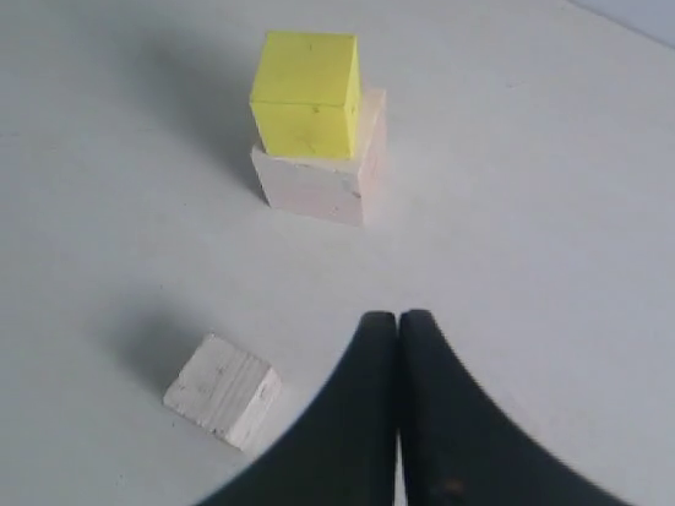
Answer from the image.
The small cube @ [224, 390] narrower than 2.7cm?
no
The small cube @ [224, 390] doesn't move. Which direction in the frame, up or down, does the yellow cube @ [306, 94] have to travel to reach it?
down
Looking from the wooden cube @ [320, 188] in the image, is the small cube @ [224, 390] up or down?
down
